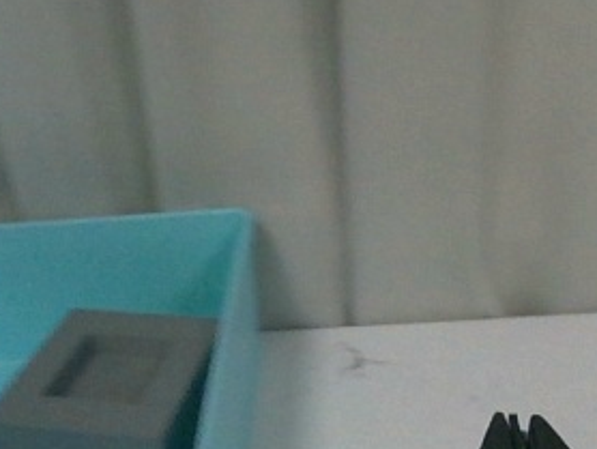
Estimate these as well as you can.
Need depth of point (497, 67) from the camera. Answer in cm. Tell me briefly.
Around 47.7 centimetres.
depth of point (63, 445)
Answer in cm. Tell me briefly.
About 41.5 centimetres.
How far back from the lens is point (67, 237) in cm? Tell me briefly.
Approximately 54.1 centimetres.
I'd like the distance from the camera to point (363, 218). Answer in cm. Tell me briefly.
Approximately 53.4 centimetres.
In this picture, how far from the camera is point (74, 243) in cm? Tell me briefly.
About 54.3 centimetres from the camera.
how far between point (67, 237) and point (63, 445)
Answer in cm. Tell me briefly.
Close to 16.1 centimetres.
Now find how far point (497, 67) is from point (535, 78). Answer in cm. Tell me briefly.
Best guess: 2.5 centimetres.
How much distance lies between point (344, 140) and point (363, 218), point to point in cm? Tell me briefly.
My estimate is 5.6 centimetres.
